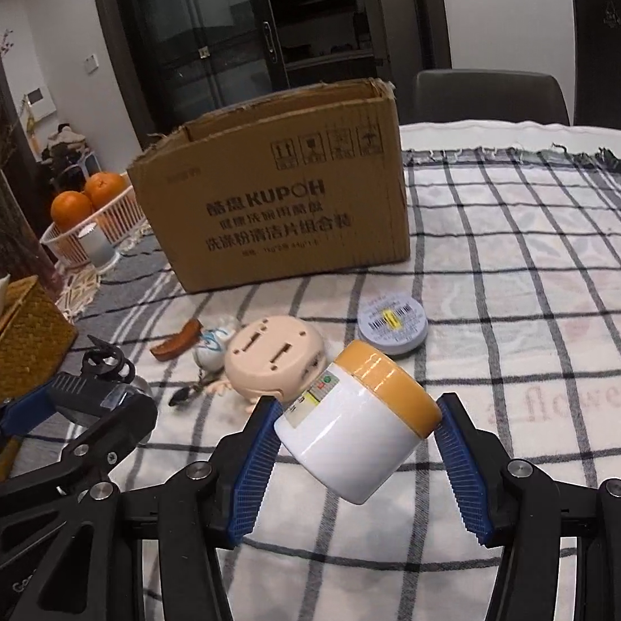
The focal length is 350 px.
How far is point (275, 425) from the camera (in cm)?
9.8
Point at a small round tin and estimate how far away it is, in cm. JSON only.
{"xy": [393, 325], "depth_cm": 24.2}
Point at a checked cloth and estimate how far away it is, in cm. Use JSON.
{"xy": [550, 375], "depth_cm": 21.1}
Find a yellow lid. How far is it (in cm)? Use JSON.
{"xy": [388, 385], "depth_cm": 9.3}
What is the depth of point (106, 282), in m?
0.395
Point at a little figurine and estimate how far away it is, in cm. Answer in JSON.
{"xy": [212, 350], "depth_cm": 24.8}
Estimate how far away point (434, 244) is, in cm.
33.0
